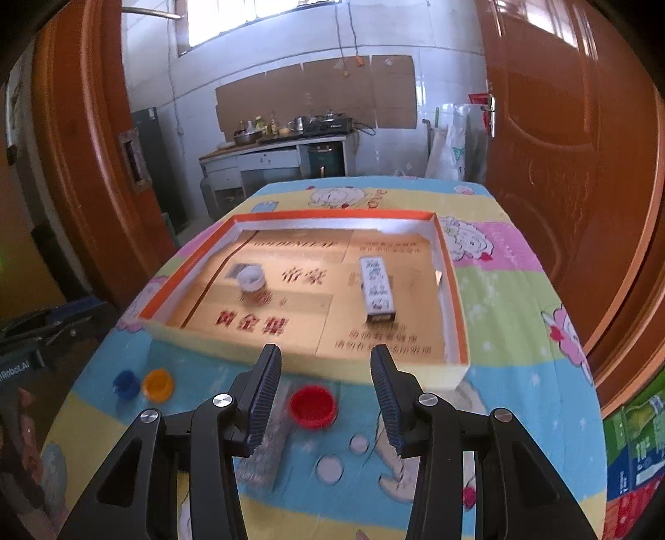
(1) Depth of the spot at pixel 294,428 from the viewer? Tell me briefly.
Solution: 15.3 centimeters or so.
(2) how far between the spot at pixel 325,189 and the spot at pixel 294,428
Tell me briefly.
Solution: It's about 46.1 centimeters.
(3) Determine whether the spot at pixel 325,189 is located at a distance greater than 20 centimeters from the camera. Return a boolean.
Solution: true
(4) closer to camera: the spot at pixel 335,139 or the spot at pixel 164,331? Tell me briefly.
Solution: the spot at pixel 164,331
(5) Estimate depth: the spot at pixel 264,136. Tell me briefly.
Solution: 174.8 centimeters.
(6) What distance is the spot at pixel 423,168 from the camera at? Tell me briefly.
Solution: About 186.2 centimeters from the camera.
